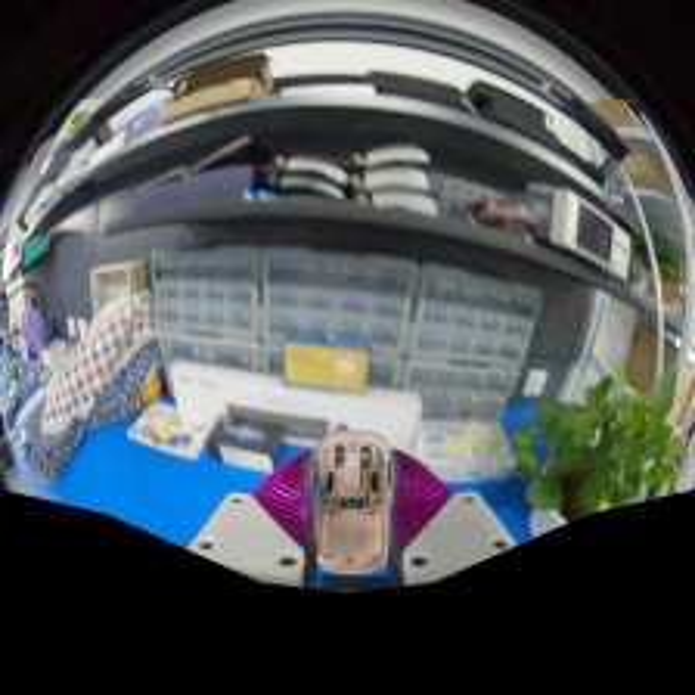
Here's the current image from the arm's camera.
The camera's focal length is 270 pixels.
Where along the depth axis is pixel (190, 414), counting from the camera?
0.544 m

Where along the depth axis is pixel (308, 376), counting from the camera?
0.486 m

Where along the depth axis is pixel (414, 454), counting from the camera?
0.519 m

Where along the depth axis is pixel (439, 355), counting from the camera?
0.532 m

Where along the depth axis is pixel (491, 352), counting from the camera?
0.526 m

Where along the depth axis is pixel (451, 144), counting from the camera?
0.416 m

